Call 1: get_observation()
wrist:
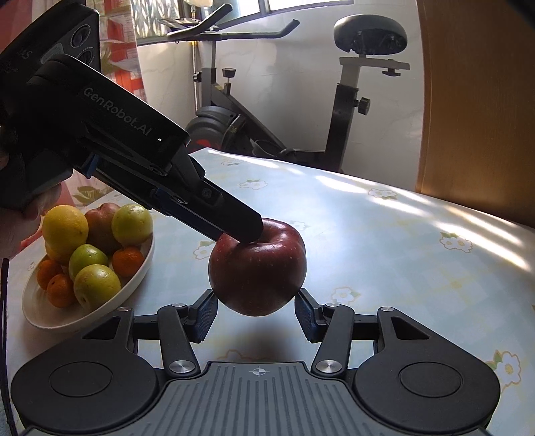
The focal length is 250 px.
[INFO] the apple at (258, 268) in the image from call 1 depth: 11.4 cm
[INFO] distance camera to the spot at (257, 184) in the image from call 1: 39.2 cm
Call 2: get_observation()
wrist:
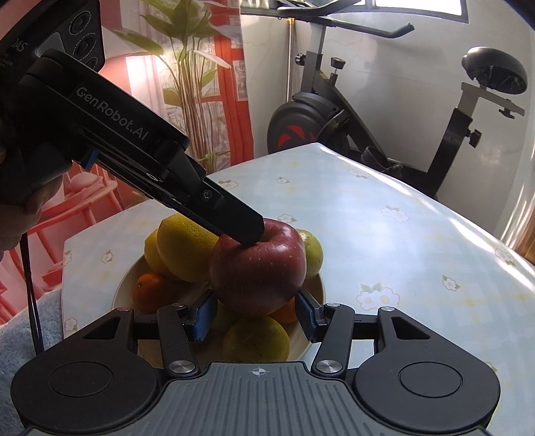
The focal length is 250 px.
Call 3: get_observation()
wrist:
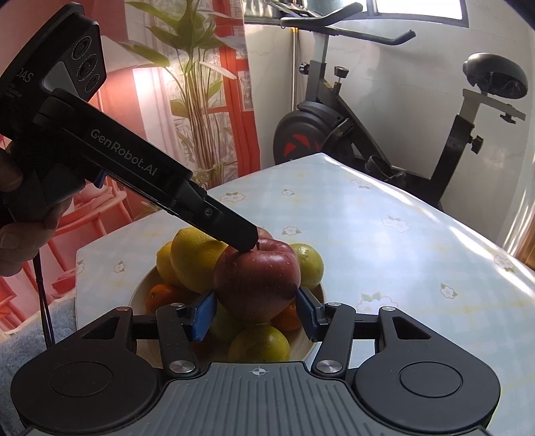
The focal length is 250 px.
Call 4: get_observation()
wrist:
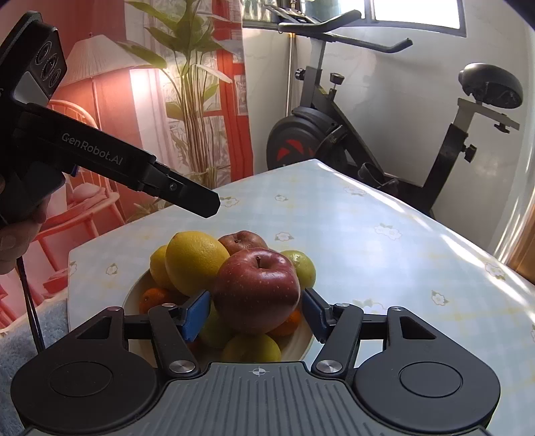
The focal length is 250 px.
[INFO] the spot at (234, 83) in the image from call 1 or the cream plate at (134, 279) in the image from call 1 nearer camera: the cream plate at (134, 279) in the image from call 1
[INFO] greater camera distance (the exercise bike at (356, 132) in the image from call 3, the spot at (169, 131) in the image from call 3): the exercise bike at (356, 132) in the image from call 3
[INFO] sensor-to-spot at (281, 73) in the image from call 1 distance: 95.4 cm
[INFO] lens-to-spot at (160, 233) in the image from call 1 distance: 31.0 cm
